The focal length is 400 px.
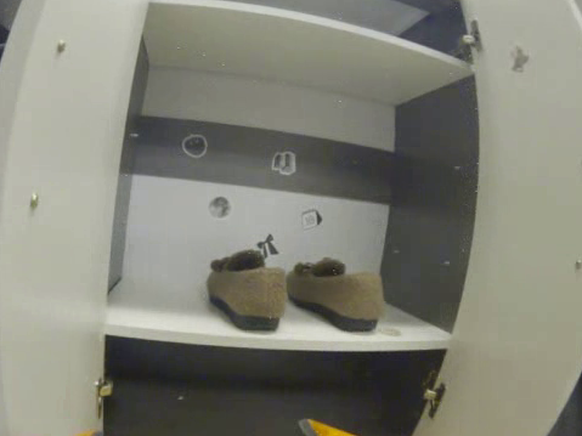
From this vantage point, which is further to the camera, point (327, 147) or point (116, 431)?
point (327, 147)

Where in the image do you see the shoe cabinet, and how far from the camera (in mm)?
(303, 46), 556 mm

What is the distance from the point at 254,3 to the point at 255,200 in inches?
18.21

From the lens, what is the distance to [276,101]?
746 millimetres

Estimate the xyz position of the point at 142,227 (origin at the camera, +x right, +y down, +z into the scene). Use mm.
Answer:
(-280, 20, 698)

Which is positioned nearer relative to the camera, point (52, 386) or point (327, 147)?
point (52, 386)

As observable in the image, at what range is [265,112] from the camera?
0.742m

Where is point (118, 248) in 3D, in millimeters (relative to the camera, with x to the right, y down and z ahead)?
(-291, 58, 609)

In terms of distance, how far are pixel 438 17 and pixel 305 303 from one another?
0.659 meters

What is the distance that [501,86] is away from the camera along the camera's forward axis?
499 millimetres

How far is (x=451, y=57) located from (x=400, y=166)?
0.304 metres

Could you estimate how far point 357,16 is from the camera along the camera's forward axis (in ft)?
2.295

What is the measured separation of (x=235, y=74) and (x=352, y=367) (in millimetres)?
704

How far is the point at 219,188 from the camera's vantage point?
2.396 feet

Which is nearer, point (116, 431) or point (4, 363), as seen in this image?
point (4, 363)

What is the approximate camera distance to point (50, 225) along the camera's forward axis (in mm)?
214

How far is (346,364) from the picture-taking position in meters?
0.739

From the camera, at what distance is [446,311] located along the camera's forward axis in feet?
1.941
